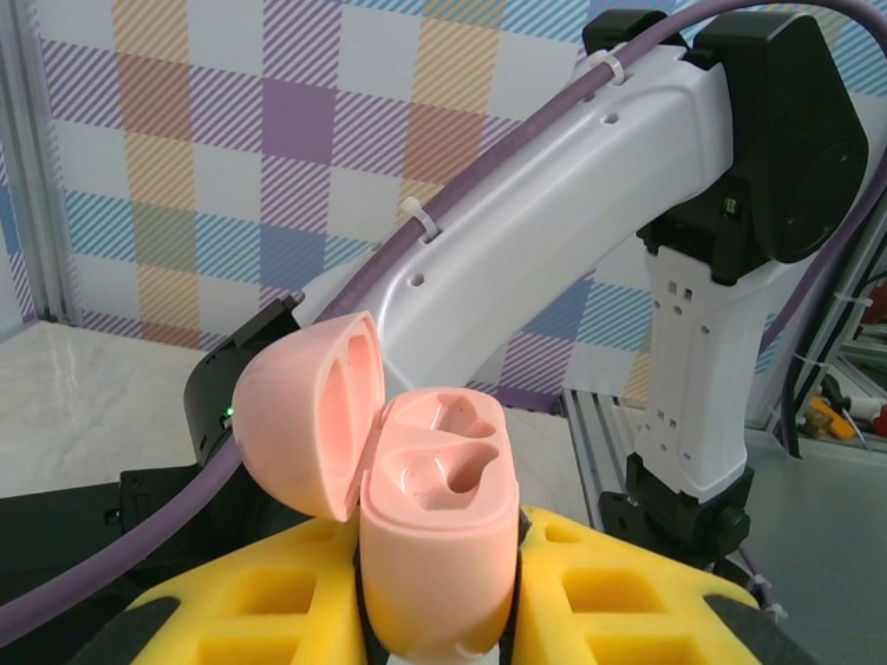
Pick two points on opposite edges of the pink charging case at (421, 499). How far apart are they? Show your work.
Real size ~ 4.8 cm
Edges: (293, 334), (507, 609)
Size in pixels = sqrt((507 - 293)**2 + (609 - 334)**2) = 348 px
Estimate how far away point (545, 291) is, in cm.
21.1
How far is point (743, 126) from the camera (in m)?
0.210
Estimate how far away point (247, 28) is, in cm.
61.5
